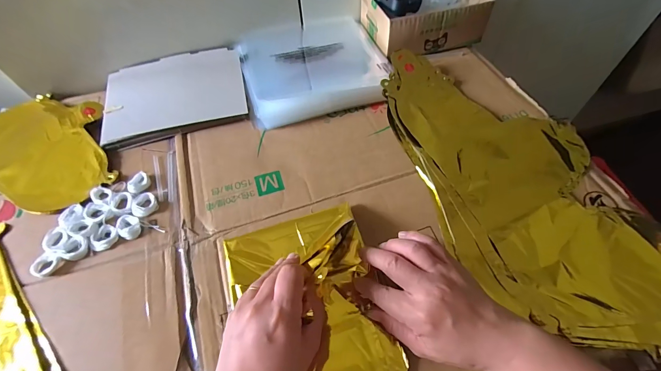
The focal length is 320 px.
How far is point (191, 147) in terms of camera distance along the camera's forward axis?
45.7 cm

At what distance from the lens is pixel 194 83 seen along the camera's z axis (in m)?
0.566

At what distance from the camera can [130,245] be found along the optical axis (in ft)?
1.218

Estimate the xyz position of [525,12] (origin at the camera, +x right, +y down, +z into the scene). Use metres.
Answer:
(0.657, -0.582, 1.063)

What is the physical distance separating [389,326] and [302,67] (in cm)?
41.0

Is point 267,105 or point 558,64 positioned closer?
point 267,105

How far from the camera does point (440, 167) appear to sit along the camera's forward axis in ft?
1.305

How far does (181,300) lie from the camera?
331mm

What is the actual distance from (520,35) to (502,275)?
1.121 m

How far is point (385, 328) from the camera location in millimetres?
288

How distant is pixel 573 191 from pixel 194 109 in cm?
57.9

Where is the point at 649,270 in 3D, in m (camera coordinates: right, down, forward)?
(0.341, 0.091, 0.326)

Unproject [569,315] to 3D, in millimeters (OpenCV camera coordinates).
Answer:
(235, 128, 300)

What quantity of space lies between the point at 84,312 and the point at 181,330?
10.8cm

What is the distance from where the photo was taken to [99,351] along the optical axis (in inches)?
12.13

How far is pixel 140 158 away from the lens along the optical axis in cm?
45.0

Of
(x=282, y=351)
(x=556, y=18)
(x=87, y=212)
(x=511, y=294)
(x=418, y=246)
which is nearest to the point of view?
(x=282, y=351)

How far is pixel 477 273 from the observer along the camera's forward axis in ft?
1.071

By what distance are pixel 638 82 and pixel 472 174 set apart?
44.12 inches

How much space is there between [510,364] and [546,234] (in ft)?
0.572

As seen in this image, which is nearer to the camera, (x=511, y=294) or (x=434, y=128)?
(x=511, y=294)

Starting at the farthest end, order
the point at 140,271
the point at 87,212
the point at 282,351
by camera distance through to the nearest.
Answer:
the point at 87,212
the point at 140,271
the point at 282,351

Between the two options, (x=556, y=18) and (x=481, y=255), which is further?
(x=556, y=18)
